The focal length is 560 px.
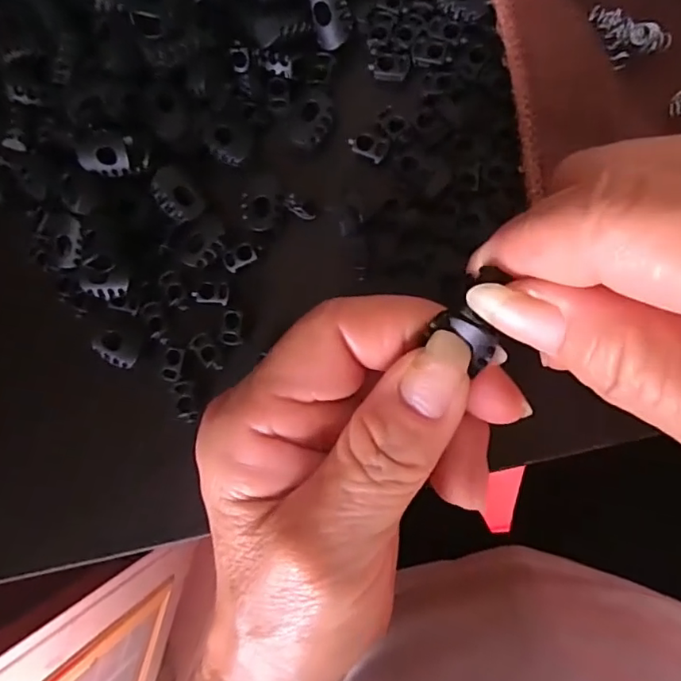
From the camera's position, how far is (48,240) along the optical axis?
21.7 centimetres

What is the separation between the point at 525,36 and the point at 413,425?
144mm

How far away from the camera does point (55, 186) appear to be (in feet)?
0.693

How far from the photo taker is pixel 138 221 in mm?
208

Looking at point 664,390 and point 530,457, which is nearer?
point 664,390

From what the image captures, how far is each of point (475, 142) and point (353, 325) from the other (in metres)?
0.097

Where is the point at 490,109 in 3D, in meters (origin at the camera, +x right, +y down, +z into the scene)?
(0.054, -0.084, 0.195)

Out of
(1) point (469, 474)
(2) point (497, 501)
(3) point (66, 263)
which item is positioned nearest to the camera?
(1) point (469, 474)

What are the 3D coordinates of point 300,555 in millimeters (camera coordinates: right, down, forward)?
(-9, 49, 132)

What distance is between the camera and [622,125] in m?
0.183

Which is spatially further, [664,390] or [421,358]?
[421,358]

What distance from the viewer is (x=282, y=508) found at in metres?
0.137

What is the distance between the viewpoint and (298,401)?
142 mm

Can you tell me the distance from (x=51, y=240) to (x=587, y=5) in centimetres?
21.7

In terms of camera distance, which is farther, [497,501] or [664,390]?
[497,501]

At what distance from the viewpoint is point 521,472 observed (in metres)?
0.453

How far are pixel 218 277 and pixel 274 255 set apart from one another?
0.023 m

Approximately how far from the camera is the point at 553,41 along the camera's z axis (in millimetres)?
186

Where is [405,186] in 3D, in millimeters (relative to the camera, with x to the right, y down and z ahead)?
(24, -57, 200)

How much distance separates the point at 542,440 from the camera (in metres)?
0.193

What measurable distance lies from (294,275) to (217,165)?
0.052 meters

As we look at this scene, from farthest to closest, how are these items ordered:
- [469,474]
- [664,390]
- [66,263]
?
[66,263], [469,474], [664,390]

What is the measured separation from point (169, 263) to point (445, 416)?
13.1 cm
